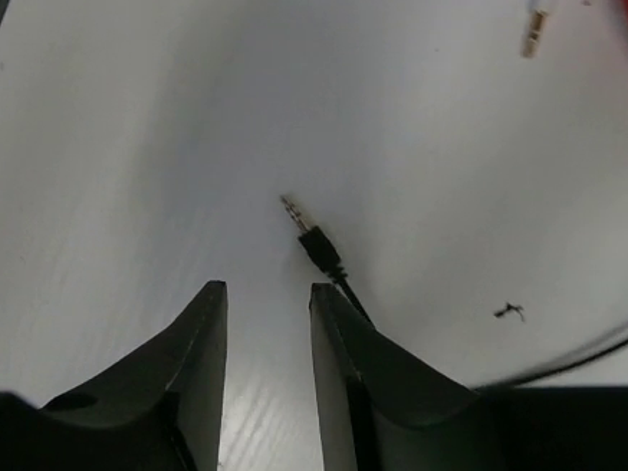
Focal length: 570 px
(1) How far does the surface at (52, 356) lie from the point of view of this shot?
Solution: 7.5 in
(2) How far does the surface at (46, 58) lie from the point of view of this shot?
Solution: 7.0 in
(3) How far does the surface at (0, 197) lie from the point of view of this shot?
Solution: 7.2 in
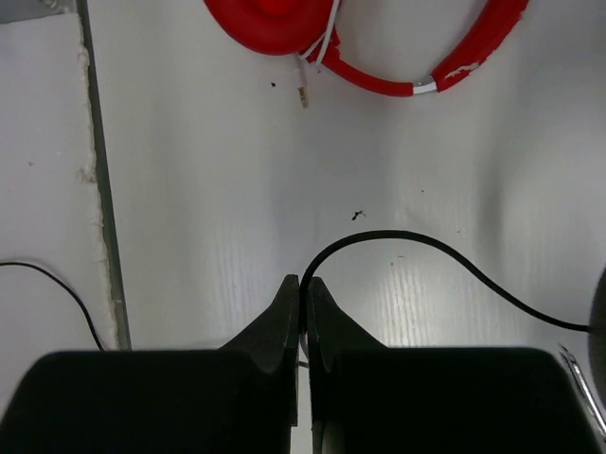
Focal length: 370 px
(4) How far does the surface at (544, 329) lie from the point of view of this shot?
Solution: 10.0 in
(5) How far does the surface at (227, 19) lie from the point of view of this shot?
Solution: 8.3 in
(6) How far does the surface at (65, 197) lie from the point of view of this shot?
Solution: 11.7 in
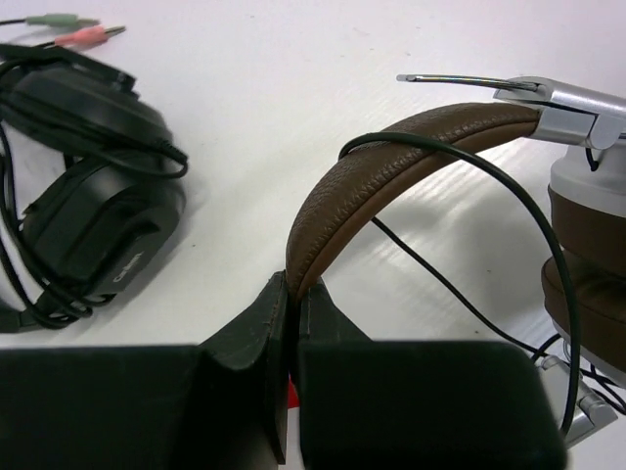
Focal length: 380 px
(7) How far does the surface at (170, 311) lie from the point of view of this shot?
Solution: 9.7 in
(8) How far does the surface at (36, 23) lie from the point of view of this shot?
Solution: 10.8 in
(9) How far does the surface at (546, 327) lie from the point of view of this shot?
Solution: 8.8 in
